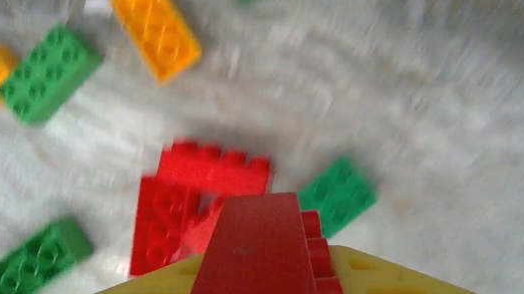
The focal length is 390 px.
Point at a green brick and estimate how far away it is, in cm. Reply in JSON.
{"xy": [61, 62], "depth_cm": 24.7}
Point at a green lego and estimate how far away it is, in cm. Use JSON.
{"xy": [61, 244], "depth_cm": 24.5}
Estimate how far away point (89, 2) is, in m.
0.267
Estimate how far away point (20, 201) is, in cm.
27.1
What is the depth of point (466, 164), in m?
0.229
